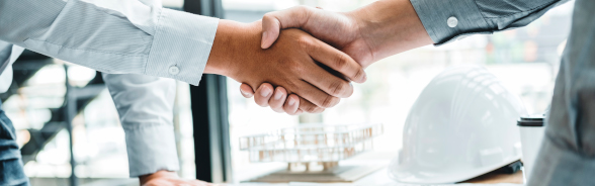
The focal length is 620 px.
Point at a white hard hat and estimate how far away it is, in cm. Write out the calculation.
Pixel: (458, 128)
Edge pixels: (393, 178), (508, 91)
Size in the image = √((508 - 393)² + (178 - 91)²) = 144 px
Actual size ≈ 23.2 cm
Distance = focal length · actual size / size in the image = 620 · 23.2 / 144 = 99.9 cm
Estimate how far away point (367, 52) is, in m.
1.113
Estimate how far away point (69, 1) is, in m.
0.923
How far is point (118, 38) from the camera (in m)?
0.956
